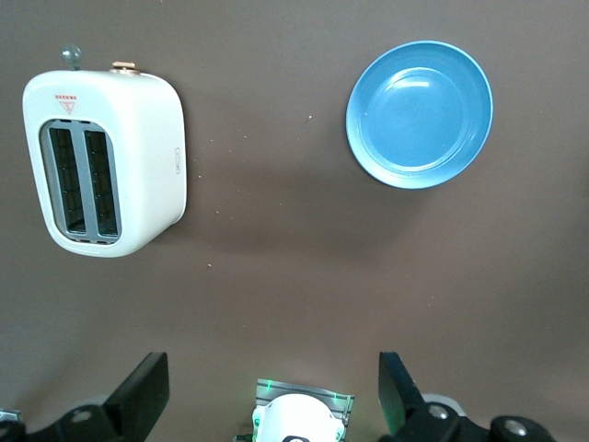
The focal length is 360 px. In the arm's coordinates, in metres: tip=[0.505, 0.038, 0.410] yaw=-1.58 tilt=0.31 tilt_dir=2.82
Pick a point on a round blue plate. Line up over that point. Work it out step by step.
Round blue plate: pixel (420, 112)
Spot straight below the gripper: (316, 165)
Offset right in the image ≈ 0.148 m
Offset up in the image ≈ 0.076 m
Image right, in the arm's axes = (cos(yaw), sin(yaw)) = (cos(-1.58), sin(-1.58)) = (-0.009, -1.000)
Image up, in the arm's axes = (-sin(yaw), cos(yaw)) = (1.000, -0.009)
Move = offset right × image right + offset up × image up = 0.148 × (-0.009, -1.000) + 0.076 × (1.000, -0.009) = (0.075, -0.149) m
Goal = tip + move = (0.505, 0.038) + (0.075, -0.149) = (0.580, -0.111) m
Distance to move = √(0.075² + (-0.149)²) = 0.167 m
Lined up to begin with (within 0.02 m)? 0.167 ≥ 0.02, so no
